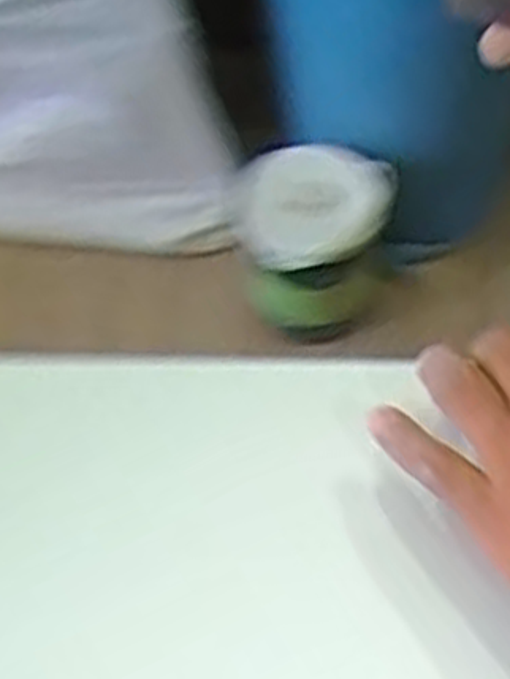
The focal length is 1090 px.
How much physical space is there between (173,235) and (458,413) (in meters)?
1.335

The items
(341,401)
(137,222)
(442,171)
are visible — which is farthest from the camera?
(137,222)

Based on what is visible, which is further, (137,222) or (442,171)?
(137,222)

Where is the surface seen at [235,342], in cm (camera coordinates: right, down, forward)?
(-3.0, 0.8, 179.3)

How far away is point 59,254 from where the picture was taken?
1697mm

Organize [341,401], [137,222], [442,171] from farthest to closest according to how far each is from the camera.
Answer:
[137,222], [442,171], [341,401]

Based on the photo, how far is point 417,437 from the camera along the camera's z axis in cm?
40.8

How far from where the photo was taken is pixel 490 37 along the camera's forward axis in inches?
20.53

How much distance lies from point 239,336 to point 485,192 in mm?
446

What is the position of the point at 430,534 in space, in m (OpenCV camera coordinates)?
(0.075, 0.083, 0.459)

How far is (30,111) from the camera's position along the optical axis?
1.521m

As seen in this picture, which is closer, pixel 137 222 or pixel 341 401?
pixel 341 401

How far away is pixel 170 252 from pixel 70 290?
6.23 inches

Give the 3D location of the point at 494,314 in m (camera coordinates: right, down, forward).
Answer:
(0.392, -0.041, 1.781)

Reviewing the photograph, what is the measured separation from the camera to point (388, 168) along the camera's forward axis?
1455mm

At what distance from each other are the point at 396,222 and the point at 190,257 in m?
0.323

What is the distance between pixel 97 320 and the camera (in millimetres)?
1719

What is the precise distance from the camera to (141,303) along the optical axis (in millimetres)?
1715

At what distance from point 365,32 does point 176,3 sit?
275 mm

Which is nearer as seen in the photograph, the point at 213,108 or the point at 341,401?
the point at 341,401

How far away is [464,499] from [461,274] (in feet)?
4.406

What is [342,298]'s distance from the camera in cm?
157.4

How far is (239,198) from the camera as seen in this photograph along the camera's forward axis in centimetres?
160.9
